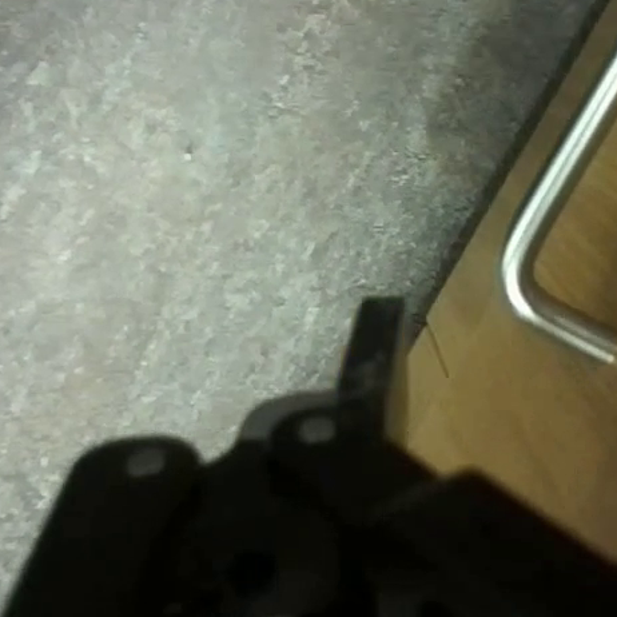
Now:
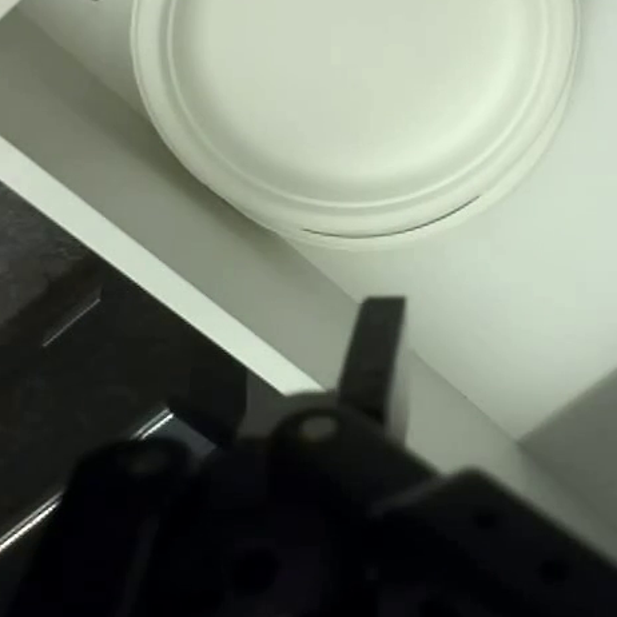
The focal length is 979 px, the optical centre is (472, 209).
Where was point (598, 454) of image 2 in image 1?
out of view
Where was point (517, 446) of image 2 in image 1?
out of view
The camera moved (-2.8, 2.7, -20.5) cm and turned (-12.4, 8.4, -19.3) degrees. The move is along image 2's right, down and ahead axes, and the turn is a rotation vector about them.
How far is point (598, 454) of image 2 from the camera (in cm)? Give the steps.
Same point in image 1: out of view, so can't triangulate
Estimated depth ≈ 54.6 cm
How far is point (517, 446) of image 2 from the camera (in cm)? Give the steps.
Same point in image 1: out of view, so can't triangulate
Estimated depth ≈ 53.1 cm
